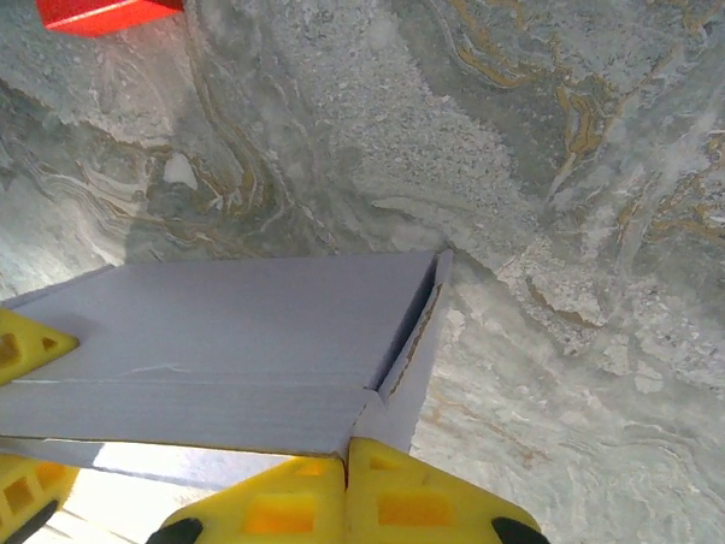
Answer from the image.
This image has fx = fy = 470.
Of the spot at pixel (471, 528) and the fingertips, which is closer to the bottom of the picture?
The spot at pixel (471, 528).
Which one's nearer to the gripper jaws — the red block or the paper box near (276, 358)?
The paper box.
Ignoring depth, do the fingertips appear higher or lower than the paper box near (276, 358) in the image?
Lower.
